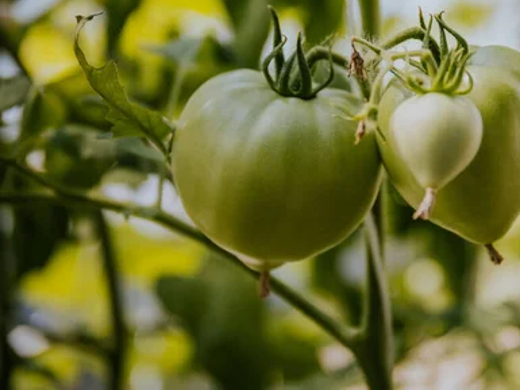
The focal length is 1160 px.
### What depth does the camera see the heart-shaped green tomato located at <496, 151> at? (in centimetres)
39.2

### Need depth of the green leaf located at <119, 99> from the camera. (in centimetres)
42.6

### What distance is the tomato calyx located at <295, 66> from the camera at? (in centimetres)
43.5

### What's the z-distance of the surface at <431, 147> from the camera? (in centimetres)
36.8

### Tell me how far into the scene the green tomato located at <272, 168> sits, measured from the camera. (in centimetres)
40.0

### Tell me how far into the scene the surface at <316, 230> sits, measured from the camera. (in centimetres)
40.8

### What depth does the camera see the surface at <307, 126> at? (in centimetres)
40.5

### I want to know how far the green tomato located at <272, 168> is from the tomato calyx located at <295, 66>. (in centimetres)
5.1

